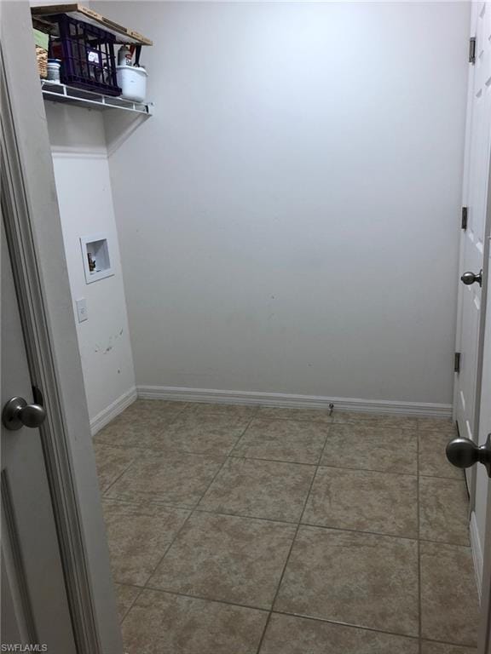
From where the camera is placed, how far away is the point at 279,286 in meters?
3.06

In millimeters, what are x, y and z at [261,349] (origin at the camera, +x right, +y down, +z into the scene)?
(95, 136, 3197)

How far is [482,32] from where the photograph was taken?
2055 mm

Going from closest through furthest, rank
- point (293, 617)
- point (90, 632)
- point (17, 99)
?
1. point (17, 99)
2. point (90, 632)
3. point (293, 617)

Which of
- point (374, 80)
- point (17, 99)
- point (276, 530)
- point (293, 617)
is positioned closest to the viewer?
point (17, 99)

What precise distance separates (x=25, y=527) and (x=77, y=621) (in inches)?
13.3

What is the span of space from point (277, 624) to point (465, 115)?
7.73ft

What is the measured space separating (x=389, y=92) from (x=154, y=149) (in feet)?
4.27

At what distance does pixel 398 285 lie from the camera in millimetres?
2877

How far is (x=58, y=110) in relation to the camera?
104 inches

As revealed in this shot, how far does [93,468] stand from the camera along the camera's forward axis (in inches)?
51.2

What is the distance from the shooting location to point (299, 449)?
8.98 feet

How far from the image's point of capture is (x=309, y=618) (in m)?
1.68

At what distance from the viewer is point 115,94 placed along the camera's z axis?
268cm

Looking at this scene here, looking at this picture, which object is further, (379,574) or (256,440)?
(256,440)

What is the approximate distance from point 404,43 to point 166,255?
5.49ft

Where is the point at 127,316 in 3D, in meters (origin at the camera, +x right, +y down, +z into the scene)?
(-0.74, -0.07, 3.35)

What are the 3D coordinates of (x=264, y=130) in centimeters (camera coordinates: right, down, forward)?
(10, -105, 285)

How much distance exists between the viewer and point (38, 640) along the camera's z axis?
111 centimetres

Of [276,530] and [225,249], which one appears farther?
[225,249]

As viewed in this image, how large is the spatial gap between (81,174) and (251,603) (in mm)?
2231

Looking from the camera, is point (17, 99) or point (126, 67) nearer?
point (17, 99)

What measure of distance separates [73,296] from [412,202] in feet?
5.98
